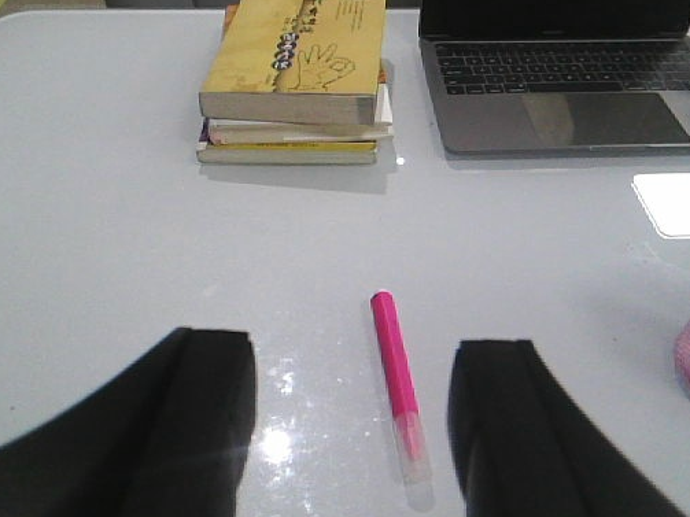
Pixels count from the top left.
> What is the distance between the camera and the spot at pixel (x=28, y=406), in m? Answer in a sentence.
The spot at pixel (x=28, y=406) is at a depth of 0.412 m.
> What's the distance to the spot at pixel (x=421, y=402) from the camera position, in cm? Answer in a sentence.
The spot at pixel (x=421, y=402) lies at roughly 41.3 cm from the camera.
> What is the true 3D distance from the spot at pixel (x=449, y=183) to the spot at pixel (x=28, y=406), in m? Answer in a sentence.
A straight line from the spot at pixel (x=449, y=183) to the spot at pixel (x=28, y=406) would be 0.350 m long.
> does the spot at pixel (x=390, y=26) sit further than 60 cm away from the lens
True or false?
true
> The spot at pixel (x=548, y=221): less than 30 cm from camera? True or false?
false
